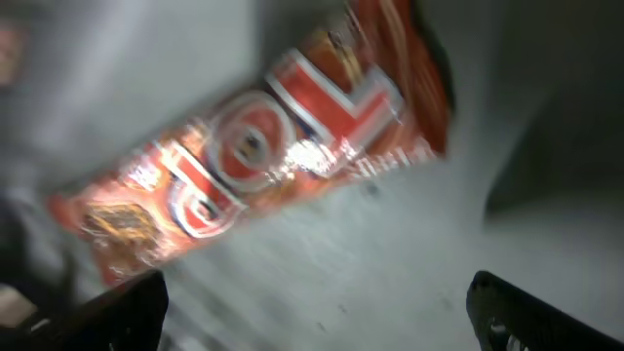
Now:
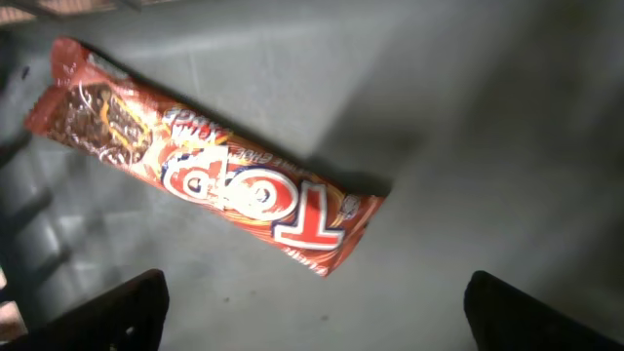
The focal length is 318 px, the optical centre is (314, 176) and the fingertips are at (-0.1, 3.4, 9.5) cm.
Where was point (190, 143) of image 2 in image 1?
[160, 175]
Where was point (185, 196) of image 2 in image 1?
[217, 230]
